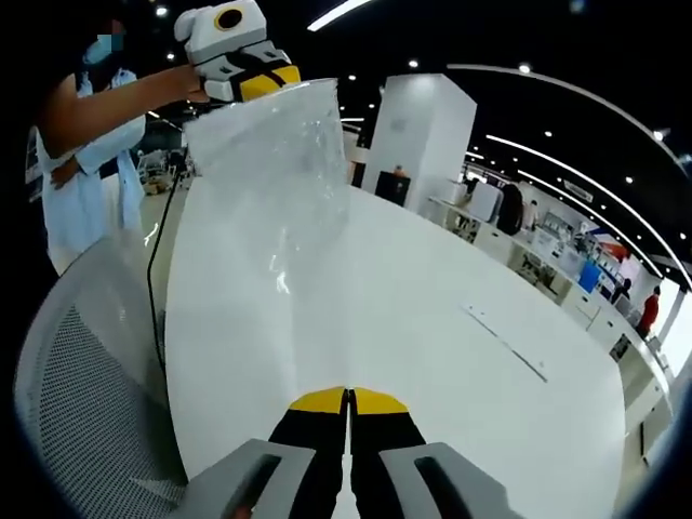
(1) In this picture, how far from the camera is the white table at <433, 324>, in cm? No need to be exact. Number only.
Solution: 42
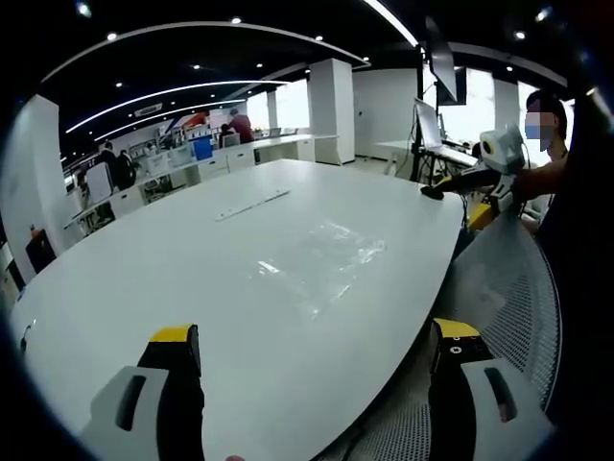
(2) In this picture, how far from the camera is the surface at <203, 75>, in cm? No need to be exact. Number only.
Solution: 387
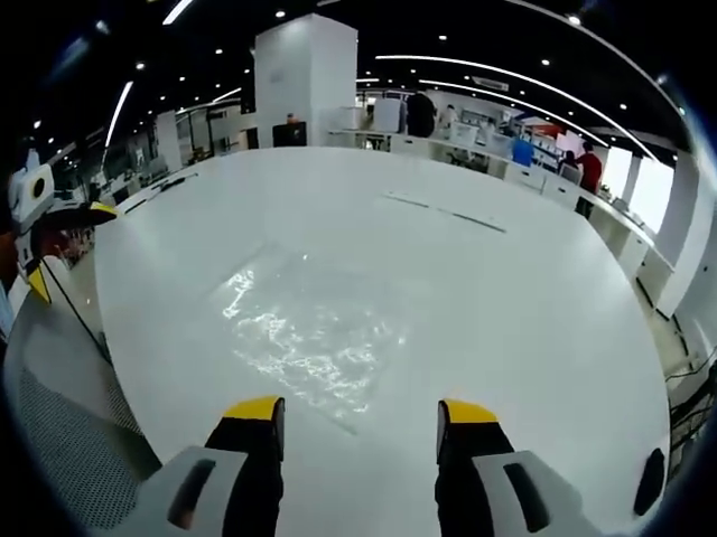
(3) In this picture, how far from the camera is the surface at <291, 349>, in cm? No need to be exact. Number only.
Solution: 21
